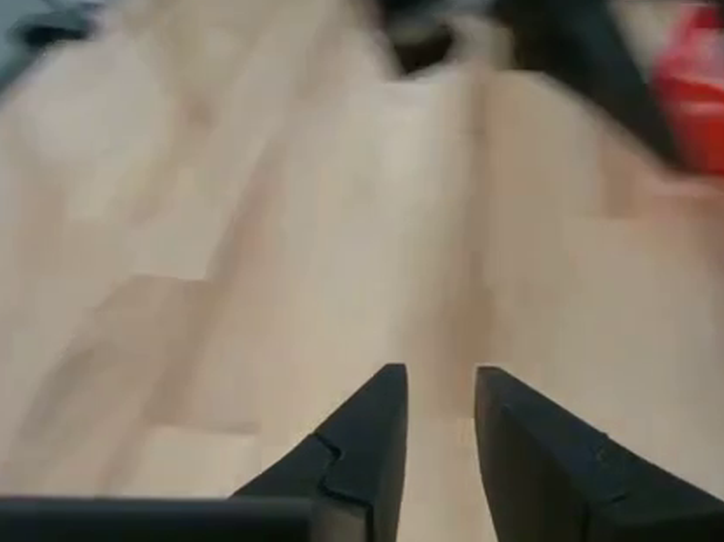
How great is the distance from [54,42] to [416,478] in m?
0.438

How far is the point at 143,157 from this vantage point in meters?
0.352

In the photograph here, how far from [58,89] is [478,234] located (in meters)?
0.310

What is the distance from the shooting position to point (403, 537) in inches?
7.67

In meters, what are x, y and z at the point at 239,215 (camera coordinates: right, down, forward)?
(-0.066, -0.030, 0.315)

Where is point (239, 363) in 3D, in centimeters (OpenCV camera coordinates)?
(-5.2, 4.0, 24.8)

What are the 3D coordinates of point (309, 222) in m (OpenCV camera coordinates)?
(-0.028, -0.026, 0.311)

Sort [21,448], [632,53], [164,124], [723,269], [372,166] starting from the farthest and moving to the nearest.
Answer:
[164,124] → [372,166] → [723,269] → [21,448] → [632,53]

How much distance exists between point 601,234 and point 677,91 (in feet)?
0.322

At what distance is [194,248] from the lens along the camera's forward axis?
11.71 inches

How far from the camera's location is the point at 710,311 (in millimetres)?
263

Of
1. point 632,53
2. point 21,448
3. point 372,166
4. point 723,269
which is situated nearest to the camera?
point 632,53

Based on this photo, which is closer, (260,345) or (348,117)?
(260,345)

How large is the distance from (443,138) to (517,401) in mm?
299

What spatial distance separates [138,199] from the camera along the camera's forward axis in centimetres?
32.5

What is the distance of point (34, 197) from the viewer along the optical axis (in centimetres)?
32.7

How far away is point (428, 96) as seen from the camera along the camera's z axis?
0.400 m

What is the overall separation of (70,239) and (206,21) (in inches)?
10.32

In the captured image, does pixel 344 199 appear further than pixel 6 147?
No

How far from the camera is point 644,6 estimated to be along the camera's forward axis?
50.6 cm

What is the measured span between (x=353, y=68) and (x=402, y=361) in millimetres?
263

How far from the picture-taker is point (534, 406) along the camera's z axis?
0.271ft

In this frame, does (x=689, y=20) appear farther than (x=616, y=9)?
Yes
